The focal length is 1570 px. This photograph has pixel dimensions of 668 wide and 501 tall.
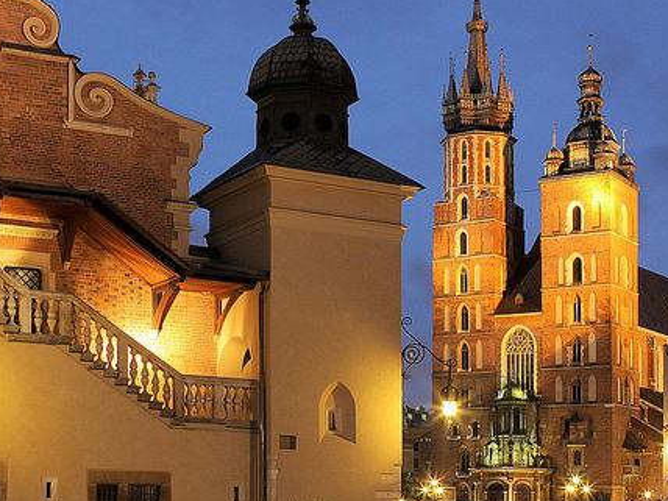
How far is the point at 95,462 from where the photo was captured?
2518 cm

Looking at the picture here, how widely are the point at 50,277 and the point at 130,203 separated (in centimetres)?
234

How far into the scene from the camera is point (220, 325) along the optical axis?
29.5 metres

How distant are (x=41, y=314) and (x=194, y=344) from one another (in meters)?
5.51

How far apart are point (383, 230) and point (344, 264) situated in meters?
1.21

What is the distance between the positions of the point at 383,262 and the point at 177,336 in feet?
13.7

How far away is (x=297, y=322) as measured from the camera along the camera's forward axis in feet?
93.9

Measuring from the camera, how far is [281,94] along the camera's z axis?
32.7 metres

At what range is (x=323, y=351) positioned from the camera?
28859 mm

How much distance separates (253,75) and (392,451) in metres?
9.12

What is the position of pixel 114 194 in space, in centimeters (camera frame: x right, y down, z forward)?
(-404, -103, 2880)

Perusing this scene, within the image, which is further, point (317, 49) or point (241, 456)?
point (317, 49)

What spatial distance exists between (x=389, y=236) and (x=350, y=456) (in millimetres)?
4295

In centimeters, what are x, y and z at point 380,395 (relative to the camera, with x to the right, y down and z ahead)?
(87, 274, 2968)

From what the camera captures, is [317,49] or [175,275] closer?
[175,275]

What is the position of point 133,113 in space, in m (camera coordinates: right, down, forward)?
(-3.74, -2.56, 29.18)

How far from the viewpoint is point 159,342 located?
28.9 metres

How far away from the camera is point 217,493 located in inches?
1062

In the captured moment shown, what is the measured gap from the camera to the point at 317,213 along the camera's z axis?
29.2m

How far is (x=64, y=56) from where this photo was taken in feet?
92.6

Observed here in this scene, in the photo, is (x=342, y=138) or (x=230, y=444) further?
(x=342, y=138)
